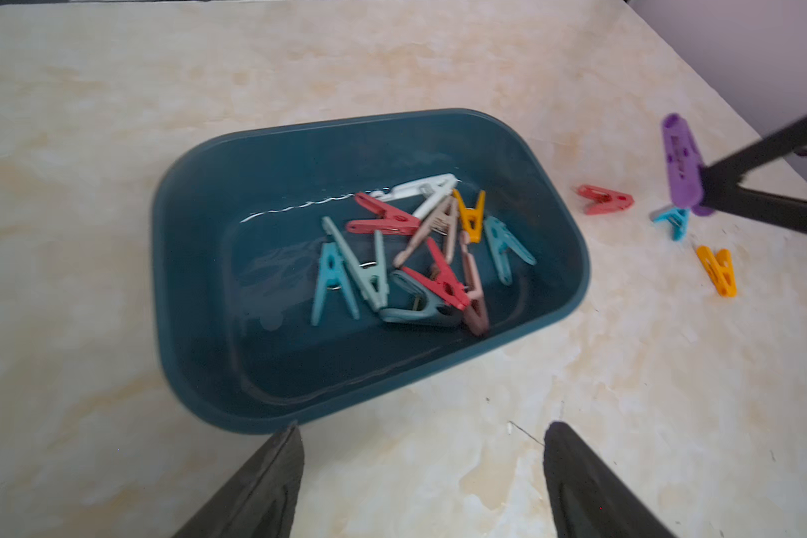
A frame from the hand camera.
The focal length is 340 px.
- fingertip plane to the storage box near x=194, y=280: 10.5 centimeters
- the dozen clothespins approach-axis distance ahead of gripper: 15.6 centimeters
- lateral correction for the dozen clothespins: Right
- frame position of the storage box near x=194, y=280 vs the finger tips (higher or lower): Higher
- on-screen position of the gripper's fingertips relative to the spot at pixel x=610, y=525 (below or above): Above
